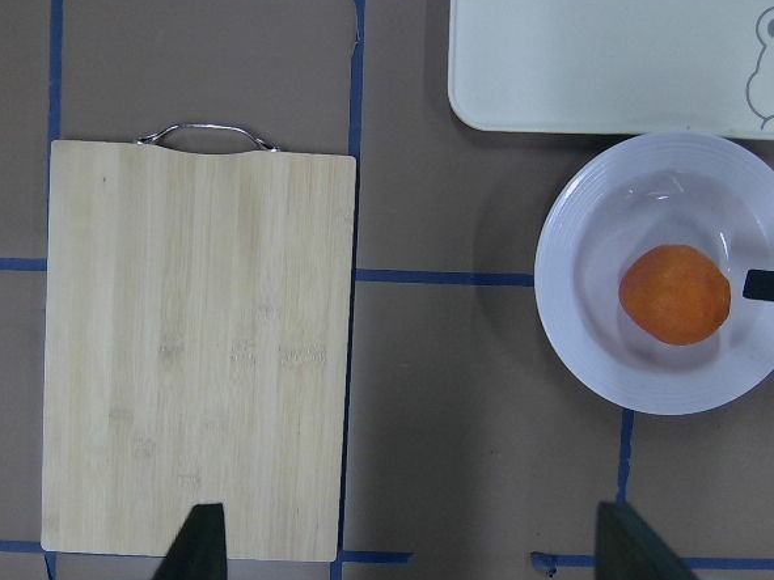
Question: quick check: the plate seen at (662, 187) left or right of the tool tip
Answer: right

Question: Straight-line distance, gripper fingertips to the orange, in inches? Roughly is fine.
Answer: 14 inches

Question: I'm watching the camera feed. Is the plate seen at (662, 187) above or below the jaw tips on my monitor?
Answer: above

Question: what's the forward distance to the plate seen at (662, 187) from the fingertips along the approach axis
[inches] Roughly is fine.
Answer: 13 inches

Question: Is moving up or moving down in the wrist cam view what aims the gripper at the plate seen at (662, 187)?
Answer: up

